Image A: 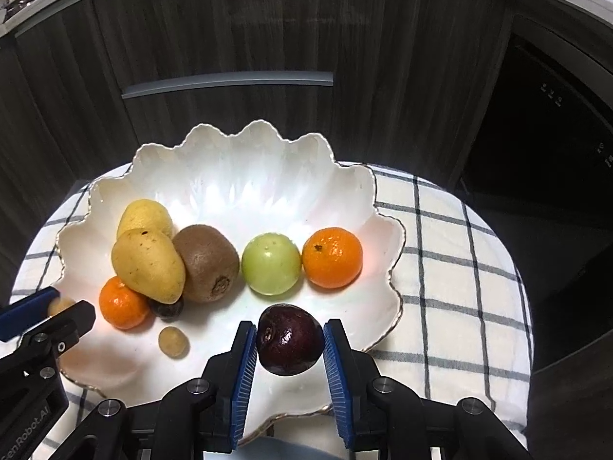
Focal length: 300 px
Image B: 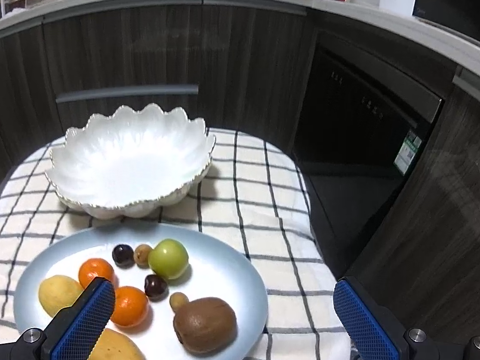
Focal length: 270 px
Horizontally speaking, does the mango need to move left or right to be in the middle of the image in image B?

Right

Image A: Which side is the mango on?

Left

